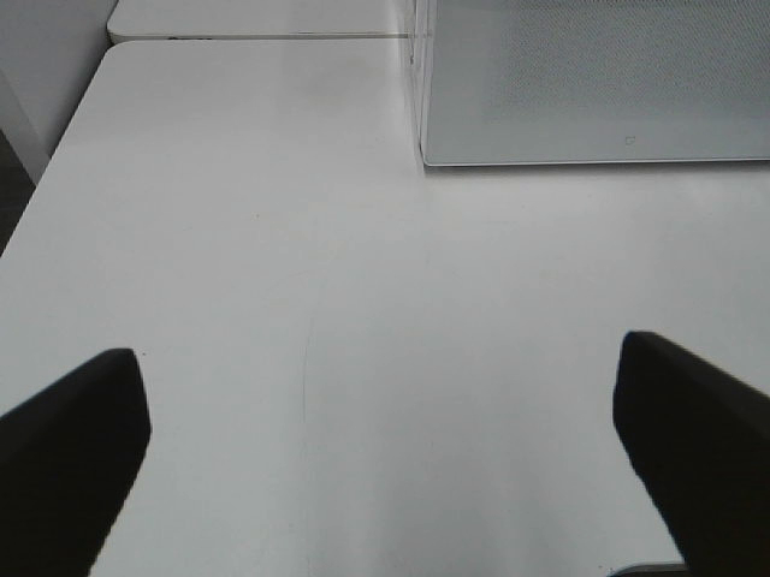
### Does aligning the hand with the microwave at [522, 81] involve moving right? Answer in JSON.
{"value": true}

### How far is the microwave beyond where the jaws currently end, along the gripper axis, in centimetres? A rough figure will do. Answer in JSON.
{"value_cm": 38}

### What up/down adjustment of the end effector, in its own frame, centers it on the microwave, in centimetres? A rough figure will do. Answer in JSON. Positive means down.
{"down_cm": -4}

